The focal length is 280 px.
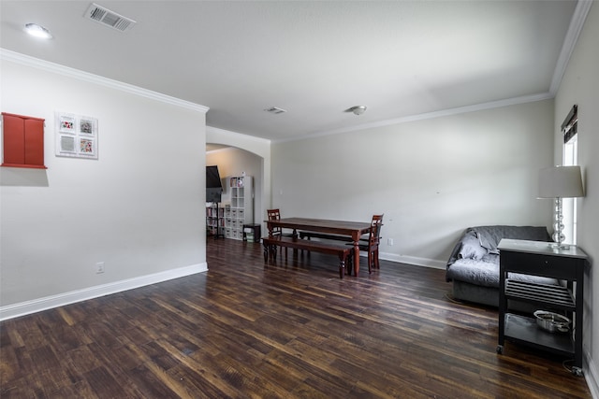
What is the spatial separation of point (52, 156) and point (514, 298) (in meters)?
4.55

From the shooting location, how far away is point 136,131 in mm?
3615

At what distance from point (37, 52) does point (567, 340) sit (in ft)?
17.1

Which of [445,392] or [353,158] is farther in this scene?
[353,158]

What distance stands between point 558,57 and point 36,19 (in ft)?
15.2

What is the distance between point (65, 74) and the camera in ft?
9.97

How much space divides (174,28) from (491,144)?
14.3 ft

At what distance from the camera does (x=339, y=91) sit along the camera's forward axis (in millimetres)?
3643

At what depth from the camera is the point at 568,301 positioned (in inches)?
77.7

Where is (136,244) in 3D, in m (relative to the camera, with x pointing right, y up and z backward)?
(-2.14, -0.59, -3.62)

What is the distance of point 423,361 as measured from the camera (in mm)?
2010

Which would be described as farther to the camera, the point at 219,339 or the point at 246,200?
the point at 246,200

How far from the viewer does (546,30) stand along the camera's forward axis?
229cm

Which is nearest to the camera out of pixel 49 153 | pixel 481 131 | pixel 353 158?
pixel 49 153

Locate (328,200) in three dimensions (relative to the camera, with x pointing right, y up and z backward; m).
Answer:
(0.63, -0.02, -5.89)

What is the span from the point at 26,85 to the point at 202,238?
269 centimetres

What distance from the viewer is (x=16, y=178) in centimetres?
275

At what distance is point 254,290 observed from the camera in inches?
137

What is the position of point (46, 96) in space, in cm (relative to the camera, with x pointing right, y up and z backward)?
(-269, 109, -293)

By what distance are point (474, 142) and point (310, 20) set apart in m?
3.39

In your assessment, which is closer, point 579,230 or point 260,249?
point 579,230

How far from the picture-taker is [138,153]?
3.64 m

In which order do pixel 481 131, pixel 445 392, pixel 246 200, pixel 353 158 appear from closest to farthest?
pixel 445 392
pixel 481 131
pixel 353 158
pixel 246 200
